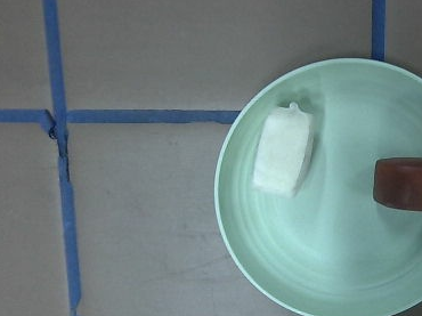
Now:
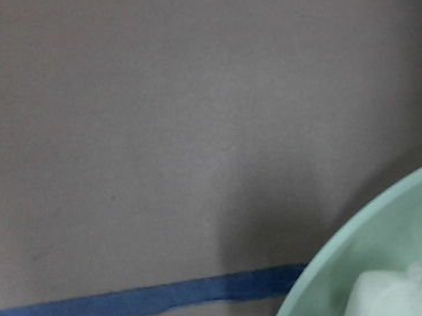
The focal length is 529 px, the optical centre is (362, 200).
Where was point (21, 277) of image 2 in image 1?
[128, 93]
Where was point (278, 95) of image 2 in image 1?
[254, 35]
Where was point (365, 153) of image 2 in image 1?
[285, 66]
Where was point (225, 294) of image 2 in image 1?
[215, 119]
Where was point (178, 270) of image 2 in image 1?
[197, 102]
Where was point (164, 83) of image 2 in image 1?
[208, 21]
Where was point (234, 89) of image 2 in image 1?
[236, 29]
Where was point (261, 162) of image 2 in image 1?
[242, 61]
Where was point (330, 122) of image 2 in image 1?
[272, 50]
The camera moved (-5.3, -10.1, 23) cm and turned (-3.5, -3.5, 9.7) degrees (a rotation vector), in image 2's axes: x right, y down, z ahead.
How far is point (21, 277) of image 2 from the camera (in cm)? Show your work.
Same point in image 1: (128, 93)
Lens distortion: small
Without the rotation = (128, 93) rotated by (3.5, 3.5, -9.7) degrees = (146, 100)
Shift in y = 100 - 277 = -177 px
Pixels from centre = 100 - 200 = -100 px
Depth = (focal length * move down - pixels from centre * move ahead) / shift = (529 * (-10.1) - (-100) * 23) / (-177) = (-5342.9 - (-2300)) / (-177) = -3042.9 / (-177) = 17.2 cm
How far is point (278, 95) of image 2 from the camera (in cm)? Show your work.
Same point in image 1: (254, 35)
Lens distortion: small
Without the rotation = (254, 35) rotated by (3.5, 3.5, -9.7) degrees = (256, 19)
Shift in y = 19 - 95 = -76 px
Pixels from centre = 19 - 200 = -181 px
Depth = (focal length * move down - pixels from centre * move ahead) / shift = (529 * (-10.1) - (-181) * 23) / (-76) = (-5342.9 - (-4163)) / (-76) = -1179.9 / (-76) = 15.5 cm
